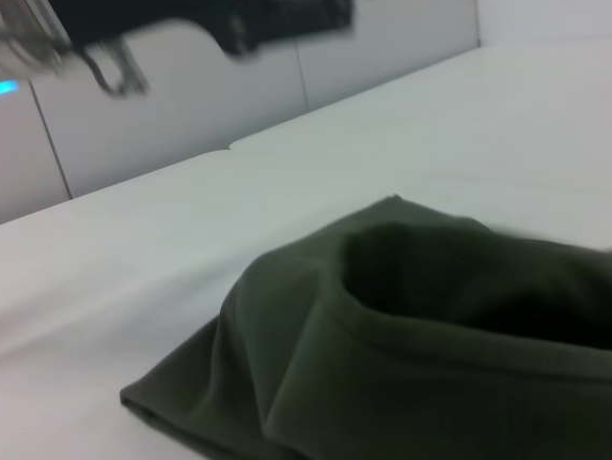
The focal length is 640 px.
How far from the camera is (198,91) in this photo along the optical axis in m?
0.914

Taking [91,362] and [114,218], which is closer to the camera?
[91,362]

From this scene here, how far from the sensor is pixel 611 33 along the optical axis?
102.5 centimetres

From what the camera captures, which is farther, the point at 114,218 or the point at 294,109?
the point at 294,109

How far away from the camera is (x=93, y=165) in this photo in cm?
84.7

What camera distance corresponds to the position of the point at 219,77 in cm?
93.0

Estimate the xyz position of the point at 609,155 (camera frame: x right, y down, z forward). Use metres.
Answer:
(0.253, -0.062, 0.548)

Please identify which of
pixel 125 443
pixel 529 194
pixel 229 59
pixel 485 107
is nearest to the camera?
pixel 125 443

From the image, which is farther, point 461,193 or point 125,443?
point 461,193

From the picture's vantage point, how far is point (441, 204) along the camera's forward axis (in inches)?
20.54

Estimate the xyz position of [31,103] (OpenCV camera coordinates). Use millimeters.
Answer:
(-333, -154, 787)

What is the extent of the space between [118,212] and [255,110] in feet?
1.130

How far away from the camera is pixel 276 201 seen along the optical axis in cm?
62.6

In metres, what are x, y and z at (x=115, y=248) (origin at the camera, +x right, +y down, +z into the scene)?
(-0.174, 0.017, 0.593)

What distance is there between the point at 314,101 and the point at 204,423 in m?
0.787

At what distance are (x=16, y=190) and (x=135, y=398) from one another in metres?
0.542

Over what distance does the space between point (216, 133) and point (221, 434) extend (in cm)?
68.9

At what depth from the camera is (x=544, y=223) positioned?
0.450 metres

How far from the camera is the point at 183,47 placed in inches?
34.95

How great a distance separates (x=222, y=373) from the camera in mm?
345

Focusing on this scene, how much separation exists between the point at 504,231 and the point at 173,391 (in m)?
0.248

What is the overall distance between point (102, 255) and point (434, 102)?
1.662ft

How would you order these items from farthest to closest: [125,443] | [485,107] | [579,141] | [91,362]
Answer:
[485,107], [579,141], [91,362], [125,443]
